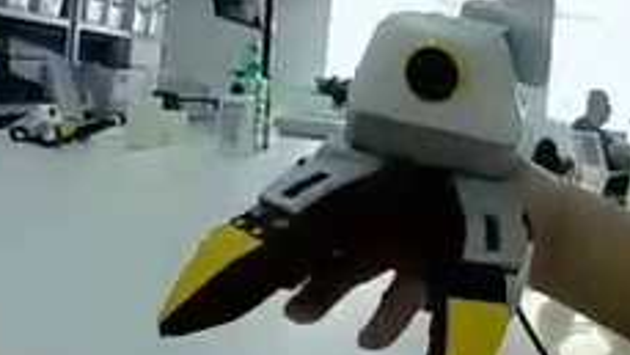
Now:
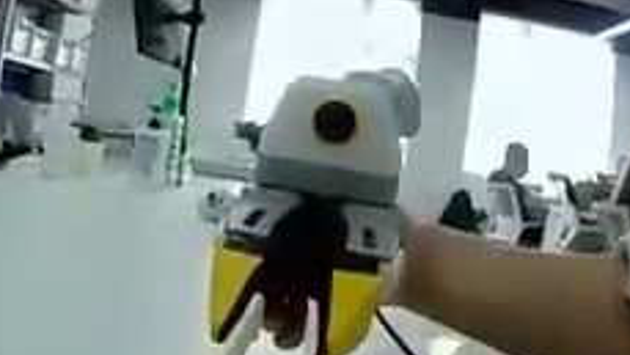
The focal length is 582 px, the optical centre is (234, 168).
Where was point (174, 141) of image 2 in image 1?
[259, 105]
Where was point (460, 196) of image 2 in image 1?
[546, 145]
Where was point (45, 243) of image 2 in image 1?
[131, 225]
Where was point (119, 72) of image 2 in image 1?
[198, 35]
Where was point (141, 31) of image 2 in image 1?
out of view
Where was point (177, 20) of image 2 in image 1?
out of view
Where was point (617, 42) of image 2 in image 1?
out of view
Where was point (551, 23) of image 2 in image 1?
out of view
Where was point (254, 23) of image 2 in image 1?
out of view
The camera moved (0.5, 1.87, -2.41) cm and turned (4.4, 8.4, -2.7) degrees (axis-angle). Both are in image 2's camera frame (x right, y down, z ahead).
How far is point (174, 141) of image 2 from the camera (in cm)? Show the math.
Same point in image 1: (259, 105)
Lens distortion: small
Corrected for the turn = (259, 105) rotated by (-4.4, -8.4, 2.7) degrees = (175, 149)
Parallax in y = 149 - 141 = 8 px, too small to triangulate
Depth: about 139.2 cm
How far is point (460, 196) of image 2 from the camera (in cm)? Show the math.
Same point in image 1: (546, 145)
Lens distortion: too large to triangulate
Depth: about 531.4 cm
